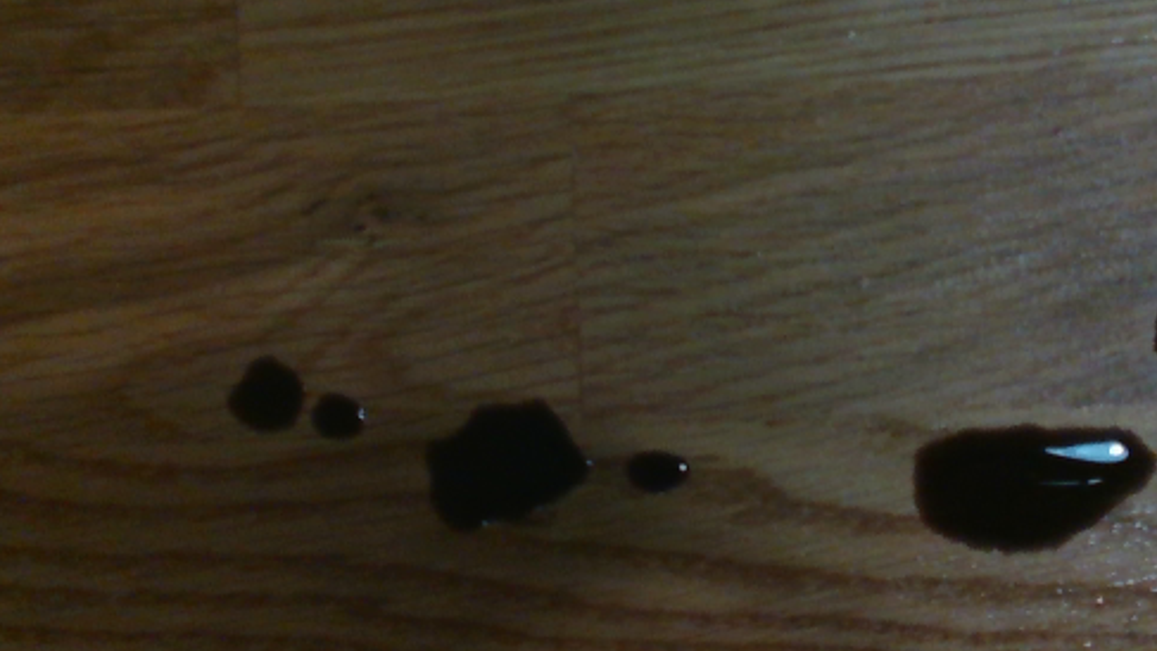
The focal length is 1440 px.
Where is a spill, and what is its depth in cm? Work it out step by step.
Position in the image: (999, 490)
Opposite edges: (915, 488), (1141, 488)
Span in pixels = 1141 - 915 = 226 px
Actual span: about 3.2 cm
Distance from the camera = focal length * actual span / span in pixels = 1440 * 3.2 / 226 = 20.4 cm
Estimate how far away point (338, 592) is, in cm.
20.4
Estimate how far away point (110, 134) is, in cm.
20.7
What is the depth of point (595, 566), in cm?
20.4
